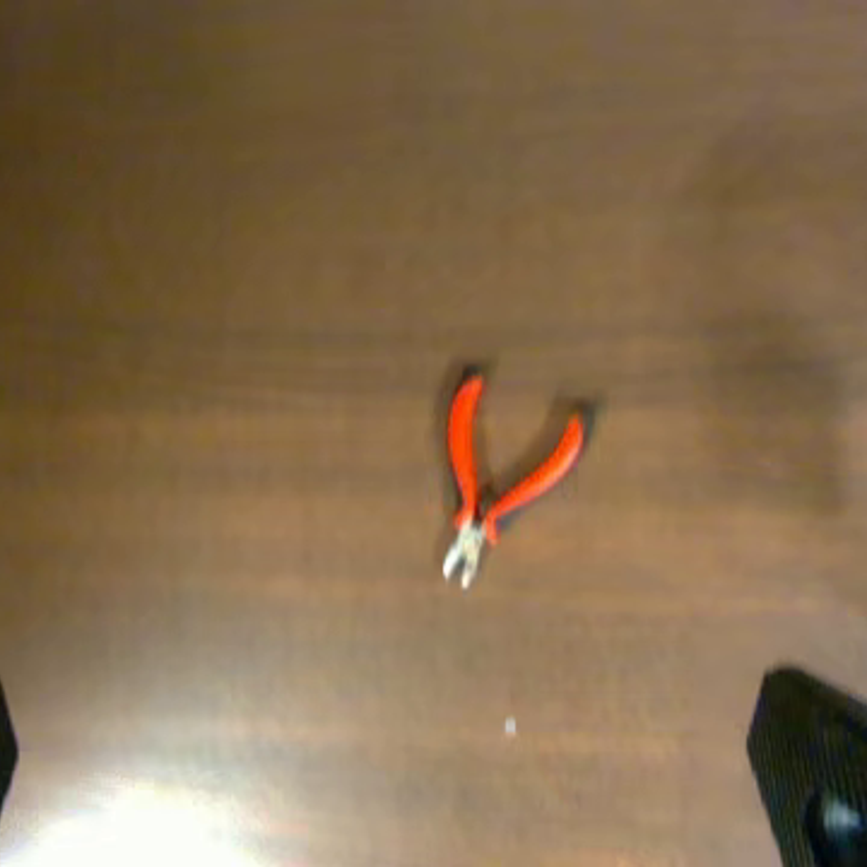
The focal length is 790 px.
> Does the end effector need a leftward or rightward shift to align with the pliers seen at [485, 514]?
right
> remaining gripper advance to the pliers seen at [485, 514]? Give it in cm. Roughly is fine. Write numbers in words.
twenty-eight centimetres
